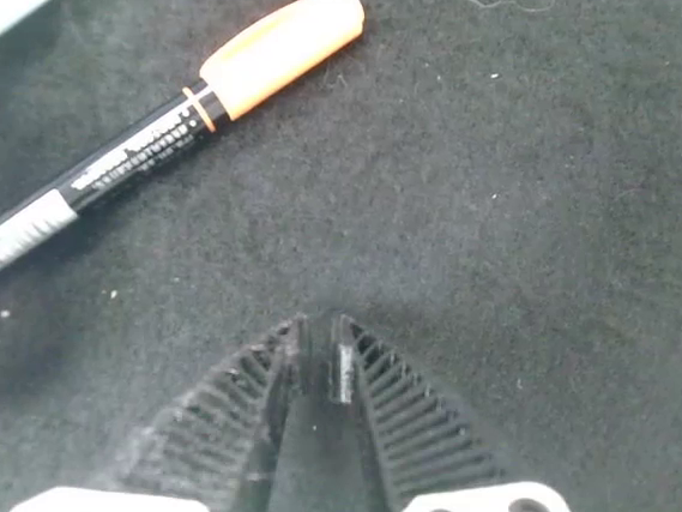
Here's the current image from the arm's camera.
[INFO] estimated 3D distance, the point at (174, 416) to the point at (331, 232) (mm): 63
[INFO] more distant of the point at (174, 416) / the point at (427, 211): point at (427, 211)
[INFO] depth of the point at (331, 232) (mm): 141
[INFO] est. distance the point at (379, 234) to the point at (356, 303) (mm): 19
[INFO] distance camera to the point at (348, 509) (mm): 137
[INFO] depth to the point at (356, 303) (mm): 140
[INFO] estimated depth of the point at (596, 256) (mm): 147
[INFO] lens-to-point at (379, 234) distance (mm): 142
